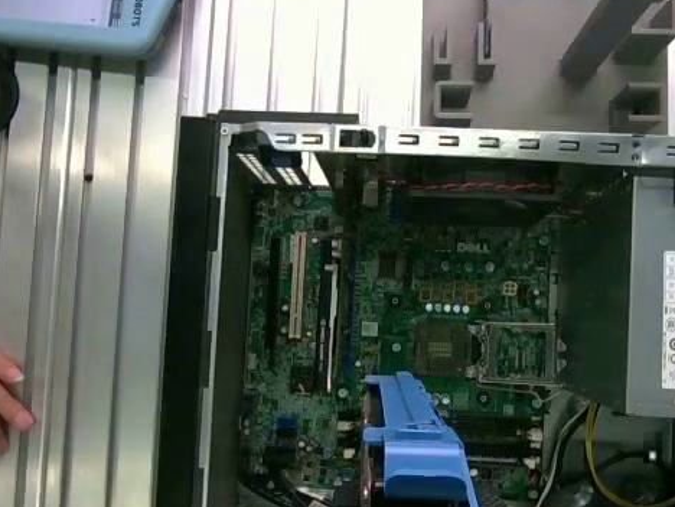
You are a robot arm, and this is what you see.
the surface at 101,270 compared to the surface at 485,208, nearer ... surface at 485,208
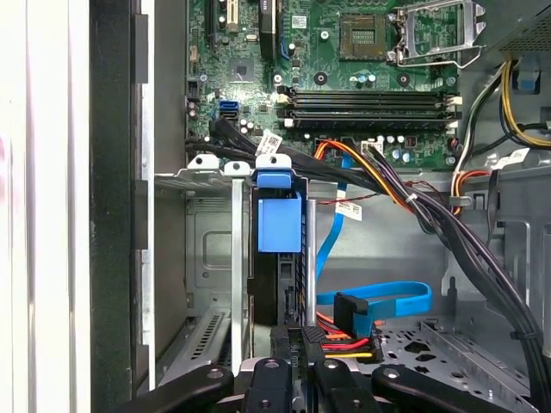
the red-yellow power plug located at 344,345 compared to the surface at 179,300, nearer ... red-yellow power plug located at 344,345
